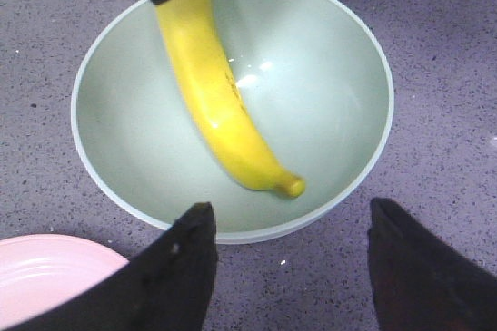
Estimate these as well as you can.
To bring the banana and the gripper together by moving only the banana, which way should it go in the camera view: left or right?
right
If you kept only the pixel columns with index below width / 2, would the part of the plate at 45,268 still be visible?
yes
To get farther from the banana, which way should the gripper slide sideways in the camera's view, left or right?
right
